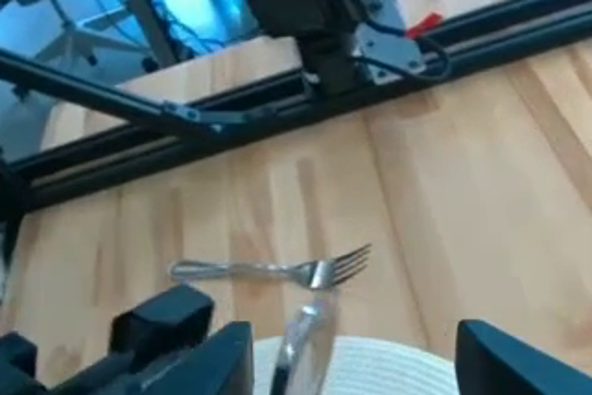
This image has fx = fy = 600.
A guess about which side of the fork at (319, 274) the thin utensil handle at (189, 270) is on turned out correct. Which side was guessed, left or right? left
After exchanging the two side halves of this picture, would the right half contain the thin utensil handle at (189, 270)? yes
